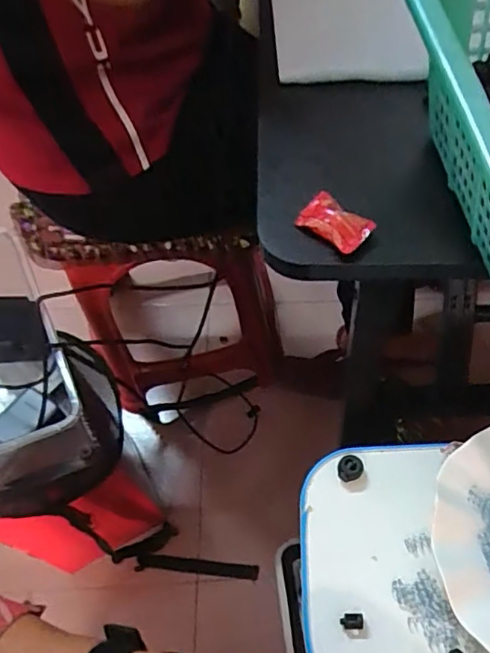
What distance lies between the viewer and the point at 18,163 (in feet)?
2.35

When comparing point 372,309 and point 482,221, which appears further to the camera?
point 372,309

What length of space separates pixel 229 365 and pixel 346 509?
0.72 meters

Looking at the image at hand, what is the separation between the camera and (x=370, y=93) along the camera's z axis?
0.43 metres

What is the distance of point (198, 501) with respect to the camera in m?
1.06

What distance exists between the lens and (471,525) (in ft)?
1.08

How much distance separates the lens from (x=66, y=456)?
28.89 inches

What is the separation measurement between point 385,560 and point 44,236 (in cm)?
67.1

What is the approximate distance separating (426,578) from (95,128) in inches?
22.80

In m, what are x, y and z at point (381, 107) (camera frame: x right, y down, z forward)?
(0.100, -0.145, 0.419)

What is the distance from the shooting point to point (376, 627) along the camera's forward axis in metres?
0.31

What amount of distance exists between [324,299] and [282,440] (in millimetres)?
353

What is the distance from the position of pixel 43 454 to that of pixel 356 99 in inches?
21.65

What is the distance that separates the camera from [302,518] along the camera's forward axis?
360 mm

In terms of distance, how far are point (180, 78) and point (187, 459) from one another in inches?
26.56

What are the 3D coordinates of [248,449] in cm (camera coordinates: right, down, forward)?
(1.3, 25.5, 109.2)

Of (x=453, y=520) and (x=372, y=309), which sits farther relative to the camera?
(x=372, y=309)

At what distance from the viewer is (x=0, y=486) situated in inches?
28.10

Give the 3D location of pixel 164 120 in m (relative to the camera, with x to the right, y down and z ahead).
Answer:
(-0.073, -0.200, 0.667)

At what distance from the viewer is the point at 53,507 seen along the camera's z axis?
73.9 cm
